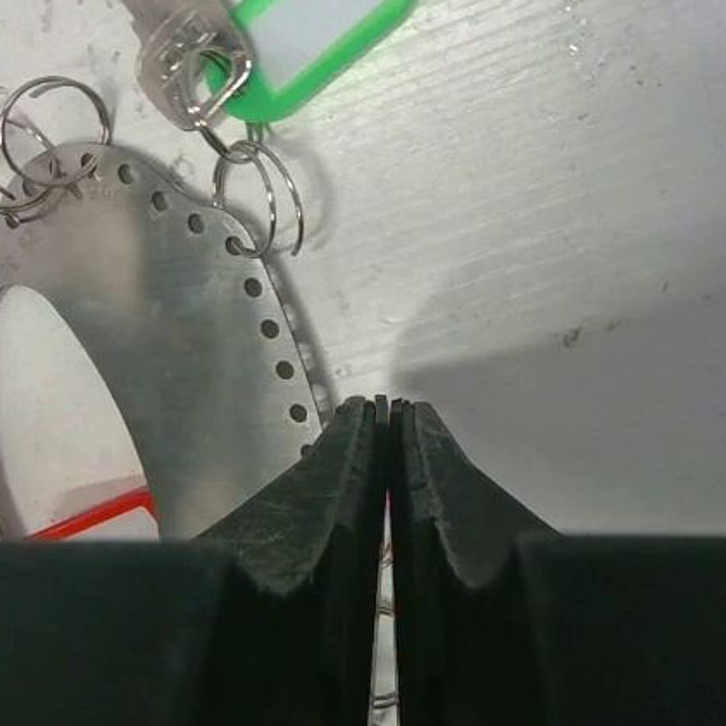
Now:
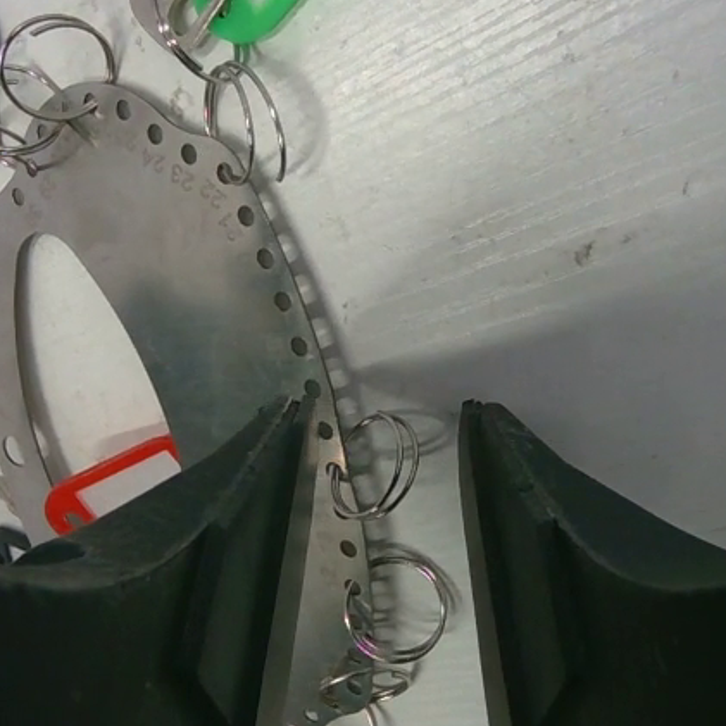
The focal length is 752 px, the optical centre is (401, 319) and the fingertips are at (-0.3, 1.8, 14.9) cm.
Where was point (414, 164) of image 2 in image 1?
[418, 248]
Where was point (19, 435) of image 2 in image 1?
out of view
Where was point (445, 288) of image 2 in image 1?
[440, 360]
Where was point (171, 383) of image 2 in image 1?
[154, 441]
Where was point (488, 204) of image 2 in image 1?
[486, 288]
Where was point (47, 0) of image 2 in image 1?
[39, 57]
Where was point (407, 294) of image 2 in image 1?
[403, 363]
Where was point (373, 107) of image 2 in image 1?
[382, 193]
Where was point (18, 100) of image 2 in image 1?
[9, 156]
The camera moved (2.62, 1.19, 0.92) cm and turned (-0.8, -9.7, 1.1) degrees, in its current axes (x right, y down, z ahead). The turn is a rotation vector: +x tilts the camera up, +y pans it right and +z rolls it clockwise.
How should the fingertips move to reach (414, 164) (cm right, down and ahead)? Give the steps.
Same point in image 1: (418, 248)
Lens distortion: small
With the camera's turn undone = (418, 248) rotated by (0.8, 9.7, -1.1) degrees = (546, 234)
Disparity in x = 546 - 414 = 132 px
Pixels from centre = 546 - 401 = 145 px
Depth = (focal length · move right - pixels from centre · move ahead) / disparity = (752 · 2.62 - 145 · 0.92) / 132 = (1970.24 - 133.4) / 132 = 1836.84 / 132 = 13.9 cm
Right of the camera = (x - centre x) · depth / focal length = (414 - 401) · 13.9 / 752 = 0.2 cm
Down from the camera = (y - centre y) · depth / focal length = (164 - 319) · 13.9 / 752 = -2.9 cm
Offset = (right, down, depth) - fingertips = (0.2, -2.9, 13.9) - (-0.3, 1.8, 14.9) = (0.5, -4.7, -1.0) cm
Between the fingers? no
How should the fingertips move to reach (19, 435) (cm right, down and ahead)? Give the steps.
Same point in image 1: out of view, so can't triangulate
Depth ≈ 21.3 cm
Right of the camera = (x - centre x) · depth / focal length = (19 - 401) · 21.3 / 752 = -10.8 cm
Down from the camera = (y - centre y) · depth / focal length = (435 - 319) · 21.3 / 752 = 3.3 cm
Offset = (right, down, depth) - fingertips = (-10.8, 3.3, 21.3) - (-0.3, 1.8, 14.9) = (-10.5, 1.5, 6.4) cm
Between the fingers? no
